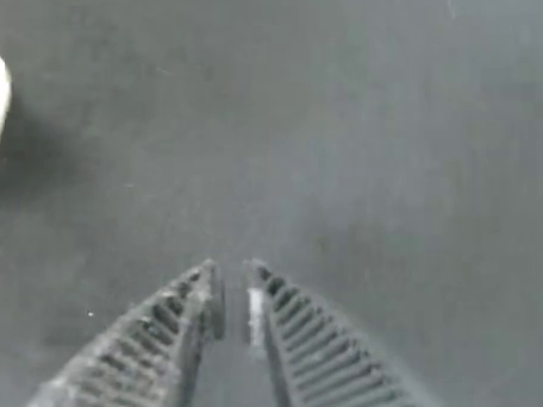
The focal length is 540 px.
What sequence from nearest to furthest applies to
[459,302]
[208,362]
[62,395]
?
[62,395], [208,362], [459,302]

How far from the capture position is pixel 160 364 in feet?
0.306

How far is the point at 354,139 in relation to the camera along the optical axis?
0.656ft

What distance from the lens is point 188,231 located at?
18.3 cm

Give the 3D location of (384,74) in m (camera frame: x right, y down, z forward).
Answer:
(0.043, -0.049, 0.207)

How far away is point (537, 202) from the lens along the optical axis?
0.211m

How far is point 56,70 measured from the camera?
0.183 m

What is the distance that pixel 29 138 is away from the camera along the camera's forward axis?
0.178 meters

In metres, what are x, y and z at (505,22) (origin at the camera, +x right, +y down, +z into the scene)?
(0.094, -0.073, 0.221)

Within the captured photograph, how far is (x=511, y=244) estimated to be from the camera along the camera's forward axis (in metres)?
0.206

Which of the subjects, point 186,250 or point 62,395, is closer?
point 62,395

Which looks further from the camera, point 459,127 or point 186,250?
point 459,127

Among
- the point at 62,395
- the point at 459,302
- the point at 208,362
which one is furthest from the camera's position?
the point at 459,302

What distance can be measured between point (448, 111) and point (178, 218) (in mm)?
111

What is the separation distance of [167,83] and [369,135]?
7.6 centimetres

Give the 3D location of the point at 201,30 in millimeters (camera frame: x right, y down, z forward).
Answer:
(-25, -62, 196)

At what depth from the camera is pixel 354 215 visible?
0.195 meters

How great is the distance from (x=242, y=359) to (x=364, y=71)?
0.114m

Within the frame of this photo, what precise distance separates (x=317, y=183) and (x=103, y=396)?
0.123 metres

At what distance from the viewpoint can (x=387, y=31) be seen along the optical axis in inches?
8.26

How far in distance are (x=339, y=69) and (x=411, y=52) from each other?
30 millimetres

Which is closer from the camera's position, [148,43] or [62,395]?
[62,395]

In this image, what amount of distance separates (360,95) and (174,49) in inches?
2.76
